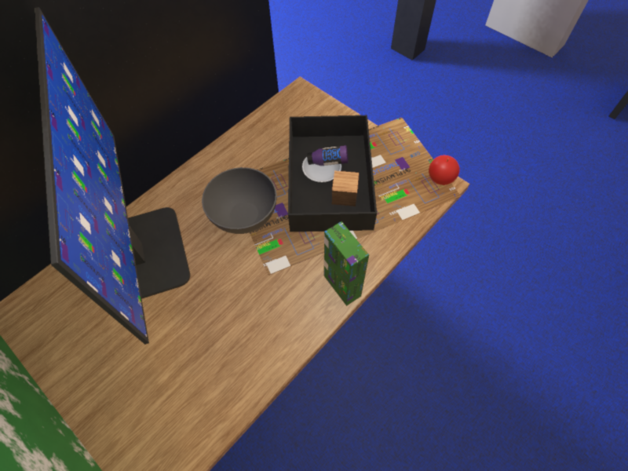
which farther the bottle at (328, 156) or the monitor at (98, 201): The bottle
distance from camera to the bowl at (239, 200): 1.12 meters
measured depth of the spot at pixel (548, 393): 1.54 meters
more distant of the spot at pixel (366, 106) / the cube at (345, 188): The spot at pixel (366, 106)
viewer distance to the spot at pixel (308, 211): 1.10 meters
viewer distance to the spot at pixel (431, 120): 2.18 meters
